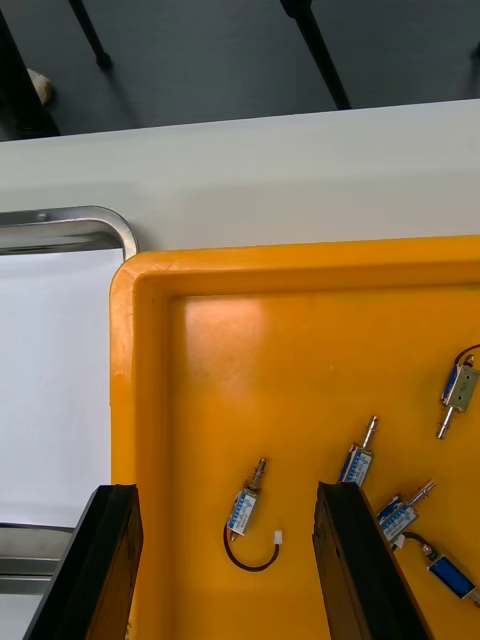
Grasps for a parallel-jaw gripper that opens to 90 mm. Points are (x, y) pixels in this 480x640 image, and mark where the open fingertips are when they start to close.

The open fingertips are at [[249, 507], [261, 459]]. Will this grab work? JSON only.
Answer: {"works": false, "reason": "too_narrow"}

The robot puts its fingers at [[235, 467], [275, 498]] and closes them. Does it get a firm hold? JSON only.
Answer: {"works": true}

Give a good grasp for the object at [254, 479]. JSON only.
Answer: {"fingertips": [[225, 480], [272, 501]]}

